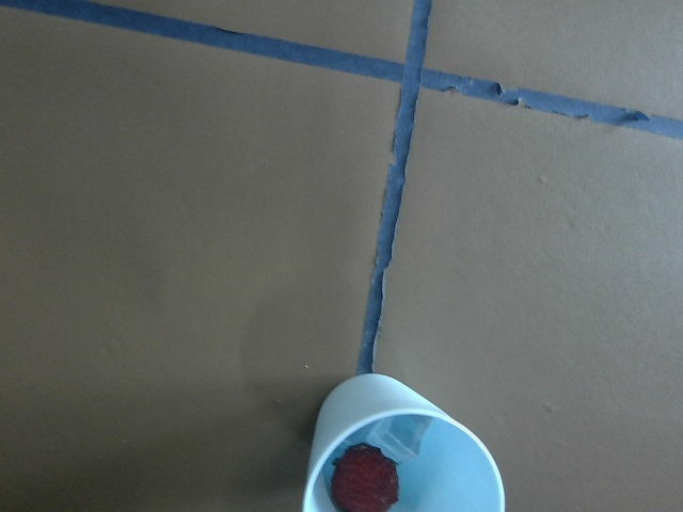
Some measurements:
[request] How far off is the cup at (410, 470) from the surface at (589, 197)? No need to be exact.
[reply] Measured point to point, the surface at (589, 197) and the cup at (410, 470) are 174 mm apart.
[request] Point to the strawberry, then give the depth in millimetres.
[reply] (365, 479), 238 mm
